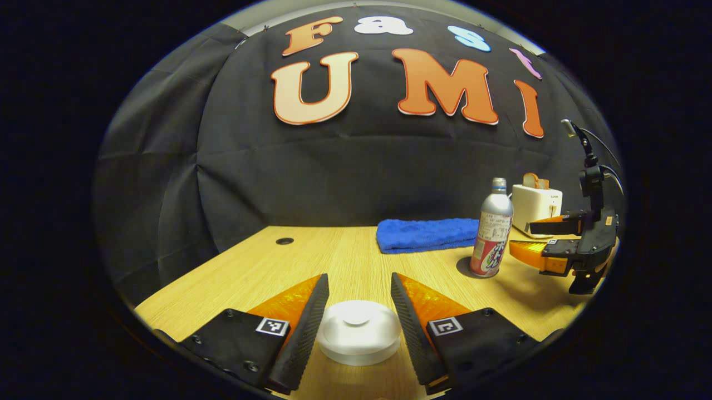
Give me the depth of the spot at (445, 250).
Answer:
387 mm.
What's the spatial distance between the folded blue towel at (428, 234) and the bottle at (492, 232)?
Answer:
203 mm.
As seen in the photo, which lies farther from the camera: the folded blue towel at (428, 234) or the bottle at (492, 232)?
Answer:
The folded blue towel.
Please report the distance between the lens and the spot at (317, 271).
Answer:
331 mm.
